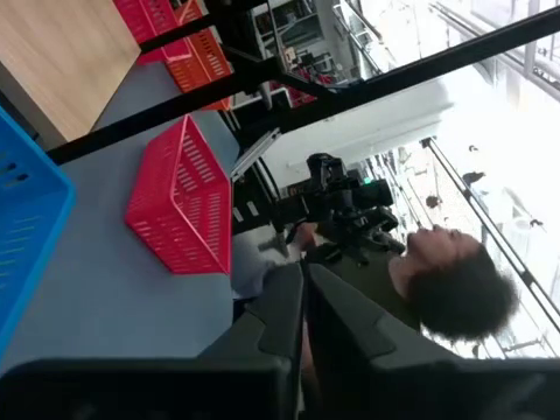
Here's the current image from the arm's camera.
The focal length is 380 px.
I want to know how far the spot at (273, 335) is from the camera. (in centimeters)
I'd estimate 6.4 centimeters.
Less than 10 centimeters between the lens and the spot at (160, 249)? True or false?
False
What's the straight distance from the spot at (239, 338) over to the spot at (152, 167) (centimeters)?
approx 33.7 centimeters
